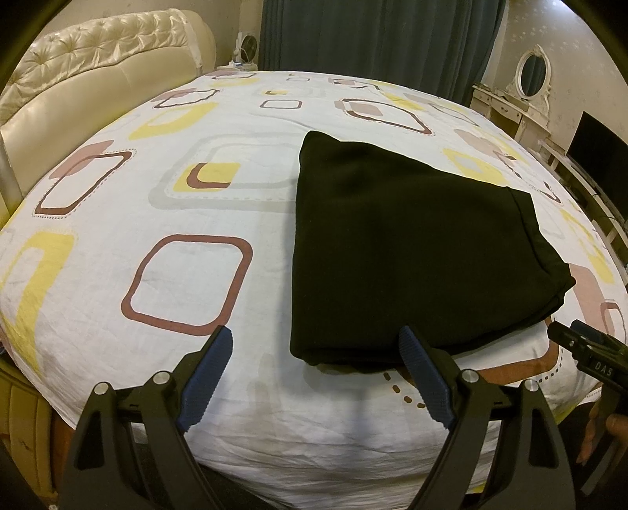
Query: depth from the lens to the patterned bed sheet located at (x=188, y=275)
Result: 0.181 metres
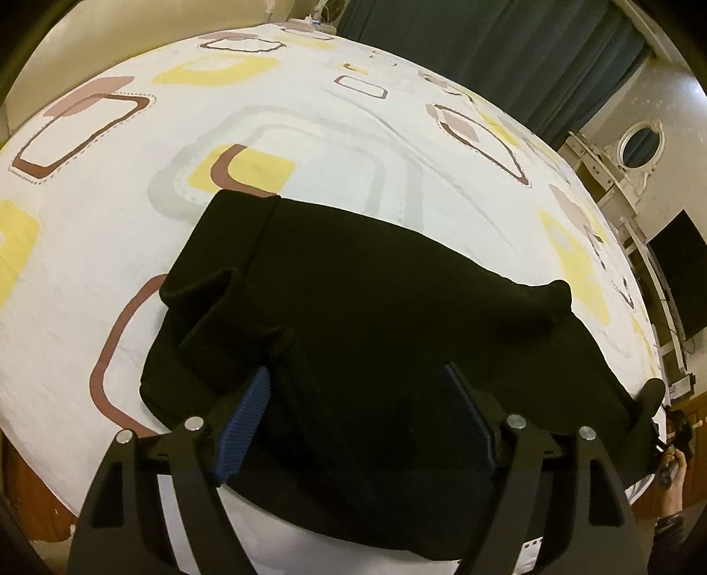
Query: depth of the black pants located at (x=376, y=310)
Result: 0.156 metres
